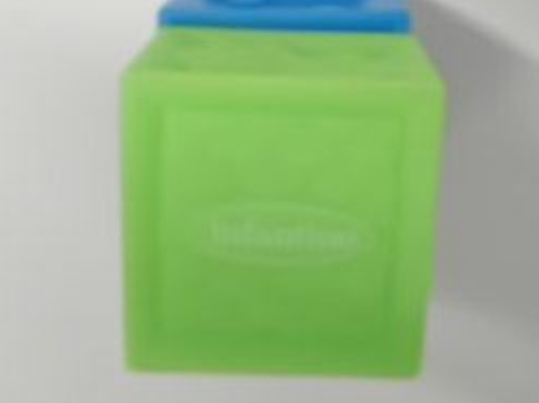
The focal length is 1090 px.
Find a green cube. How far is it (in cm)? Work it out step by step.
Pixel: (280, 128)
Edges: (125, 178), (437, 182)
Apparent size = sqrt((437 - 125)^2 + (182 - 178)^2) = 312 px
Physical size ≈ 5.2 cm
Distance from the camera = focal length * physical size / apparent size = 1090 * 5.2 / 312 = 18.2 cm
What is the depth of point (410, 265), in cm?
18.8
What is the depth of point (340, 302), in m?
0.190
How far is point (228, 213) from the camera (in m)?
0.186
